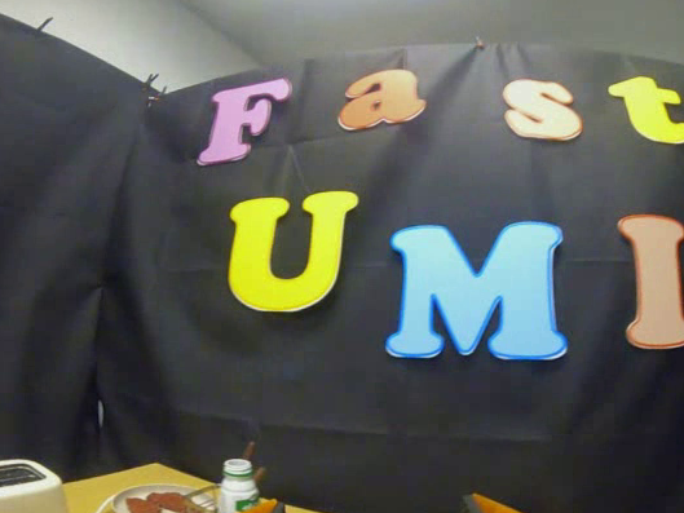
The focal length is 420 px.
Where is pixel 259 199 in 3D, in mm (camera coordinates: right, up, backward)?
(-216, 176, -1092)

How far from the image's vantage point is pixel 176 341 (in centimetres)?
100.7

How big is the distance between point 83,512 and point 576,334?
101.4cm

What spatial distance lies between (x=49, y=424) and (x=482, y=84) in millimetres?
1584

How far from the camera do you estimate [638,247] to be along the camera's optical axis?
29.18 inches

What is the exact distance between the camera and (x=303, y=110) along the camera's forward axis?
46.49 inches

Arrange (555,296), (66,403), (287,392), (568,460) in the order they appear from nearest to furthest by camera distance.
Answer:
(568,460) < (555,296) < (287,392) < (66,403)

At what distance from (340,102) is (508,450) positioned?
1.087 metres

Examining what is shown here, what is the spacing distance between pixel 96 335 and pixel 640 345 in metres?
1.429

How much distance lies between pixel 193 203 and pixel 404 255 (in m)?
0.651

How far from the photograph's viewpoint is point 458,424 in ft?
2.383

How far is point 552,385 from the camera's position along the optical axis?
0.696m

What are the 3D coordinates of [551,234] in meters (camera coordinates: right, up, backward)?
(0.427, 0.068, -0.804)

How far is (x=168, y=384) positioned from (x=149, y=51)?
1.809 metres

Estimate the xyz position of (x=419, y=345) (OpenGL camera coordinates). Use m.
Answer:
(0.153, -0.200, -0.811)

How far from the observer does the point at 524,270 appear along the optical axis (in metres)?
0.795

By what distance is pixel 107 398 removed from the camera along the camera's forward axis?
104.6 centimetres

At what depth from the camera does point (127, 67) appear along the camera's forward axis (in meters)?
1.556

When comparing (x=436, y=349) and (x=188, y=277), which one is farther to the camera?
(x=188, y=277)

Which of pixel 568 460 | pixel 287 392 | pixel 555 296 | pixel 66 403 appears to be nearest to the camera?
pixel 568 460

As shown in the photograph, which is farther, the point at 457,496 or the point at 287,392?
the point at 287,392

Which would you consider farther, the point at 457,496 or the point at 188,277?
the point at 188,277

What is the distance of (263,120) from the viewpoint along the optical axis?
47.87 inches
